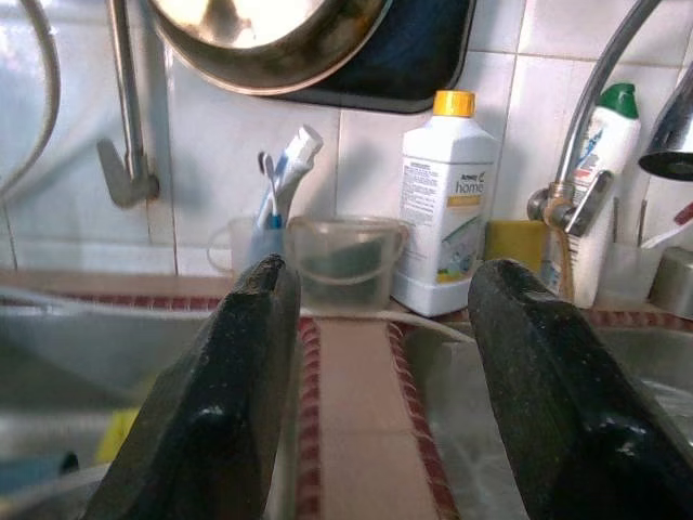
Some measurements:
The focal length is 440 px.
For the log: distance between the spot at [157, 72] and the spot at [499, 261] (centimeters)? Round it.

48cm.

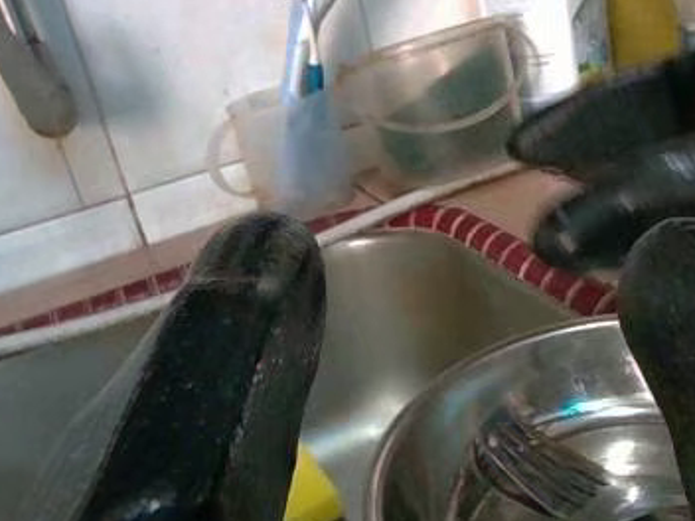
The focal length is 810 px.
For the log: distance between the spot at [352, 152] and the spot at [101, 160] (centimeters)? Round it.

16cm.

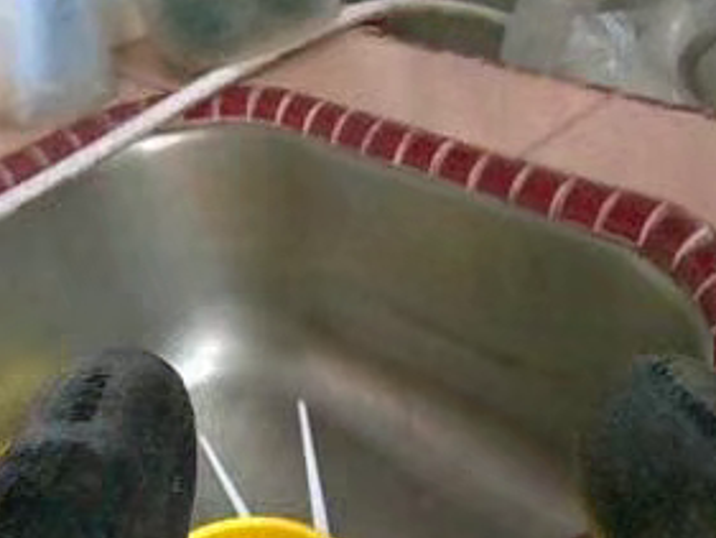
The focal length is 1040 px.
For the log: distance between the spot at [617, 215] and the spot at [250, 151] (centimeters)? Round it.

19cm.

